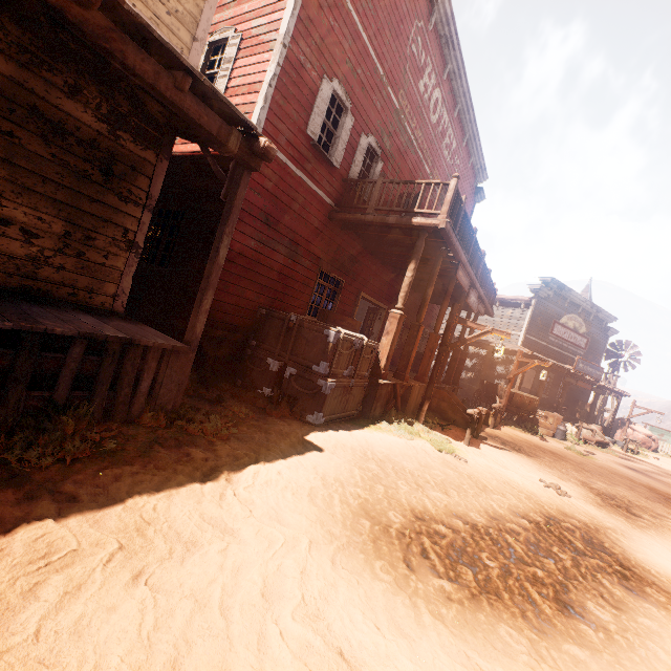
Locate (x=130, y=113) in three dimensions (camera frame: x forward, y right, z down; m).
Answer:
(4.77, -2.91, -3.15)

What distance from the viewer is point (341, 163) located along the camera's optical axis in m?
8.99

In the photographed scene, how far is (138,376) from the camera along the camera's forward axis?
4.22m

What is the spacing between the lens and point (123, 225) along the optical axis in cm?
506

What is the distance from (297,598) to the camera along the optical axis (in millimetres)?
2209

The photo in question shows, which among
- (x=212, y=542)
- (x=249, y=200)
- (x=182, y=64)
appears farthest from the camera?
(x=249, y=200)

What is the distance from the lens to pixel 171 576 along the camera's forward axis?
208 cm

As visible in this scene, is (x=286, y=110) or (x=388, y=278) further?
(x=388, y=278)

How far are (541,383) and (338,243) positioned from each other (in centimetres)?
1634

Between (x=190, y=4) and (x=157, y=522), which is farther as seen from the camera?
(x=190, y=4)

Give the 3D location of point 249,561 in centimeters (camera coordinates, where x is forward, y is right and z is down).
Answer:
(242, -62, 163)

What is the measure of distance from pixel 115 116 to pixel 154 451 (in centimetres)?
453

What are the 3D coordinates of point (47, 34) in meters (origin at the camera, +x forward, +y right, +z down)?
(3.92, -3.36, -3.52)

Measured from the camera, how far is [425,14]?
10383mm

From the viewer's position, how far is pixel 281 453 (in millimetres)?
4445

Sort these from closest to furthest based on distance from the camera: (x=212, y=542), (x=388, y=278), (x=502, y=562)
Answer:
(x=212, y=542) → (x=502, y=562) → (x=388, y=278)

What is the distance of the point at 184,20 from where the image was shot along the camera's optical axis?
5.01 m

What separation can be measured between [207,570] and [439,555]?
222cm

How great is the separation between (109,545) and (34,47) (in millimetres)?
5337

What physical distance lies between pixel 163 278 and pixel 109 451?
16.6ft

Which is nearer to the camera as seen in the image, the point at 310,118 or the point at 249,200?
the point at 249,200

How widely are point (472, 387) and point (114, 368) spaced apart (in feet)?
68.1

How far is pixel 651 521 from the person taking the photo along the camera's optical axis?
6855 millimetres
